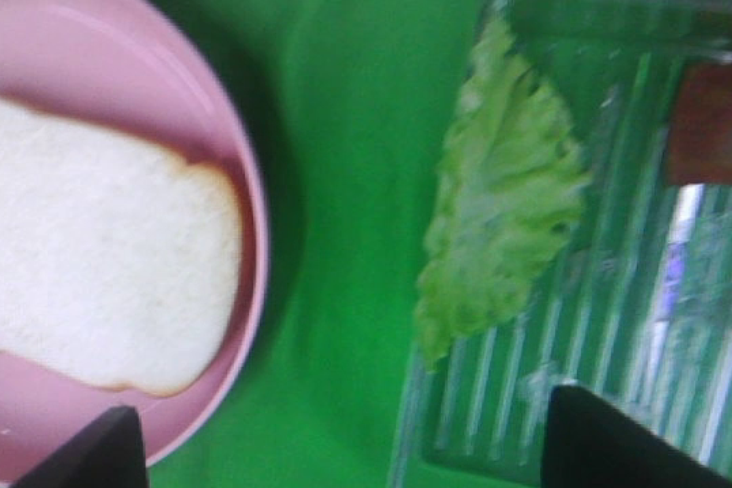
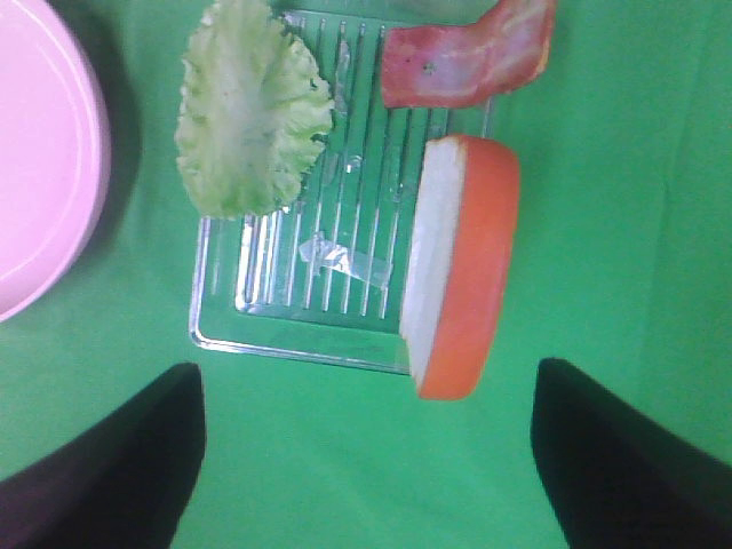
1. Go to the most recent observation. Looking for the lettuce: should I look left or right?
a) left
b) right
a
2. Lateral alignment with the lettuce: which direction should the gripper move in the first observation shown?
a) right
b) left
a
